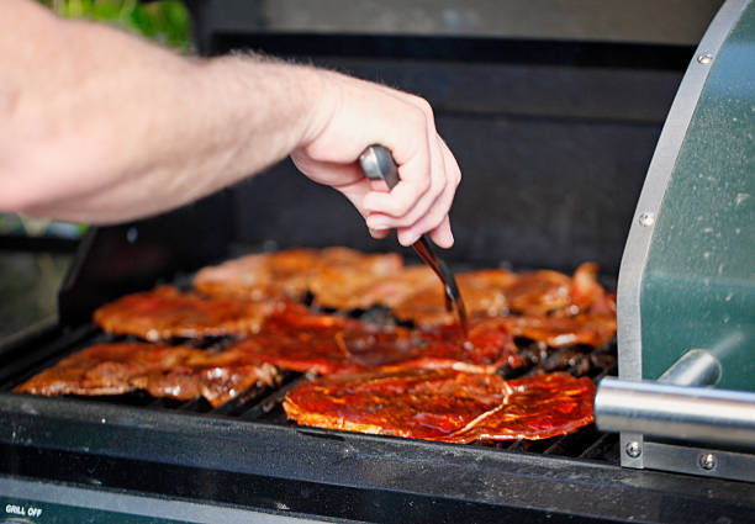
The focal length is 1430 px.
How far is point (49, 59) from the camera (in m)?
0.762
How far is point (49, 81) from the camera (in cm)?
76.0
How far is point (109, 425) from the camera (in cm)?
102.8
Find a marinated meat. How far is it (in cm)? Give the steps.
Location: (444, 403)
Edge pixels: (284, 401), (590, 406)
Span in pixels = √((590 - 284)² + (406 - 401)²) = 306 px
Physical span ≈ 23.0 cm
Distance from the camera = focal length · physical span / span in pixels = 1430 · 23.0 / 306 = 107.5 cm
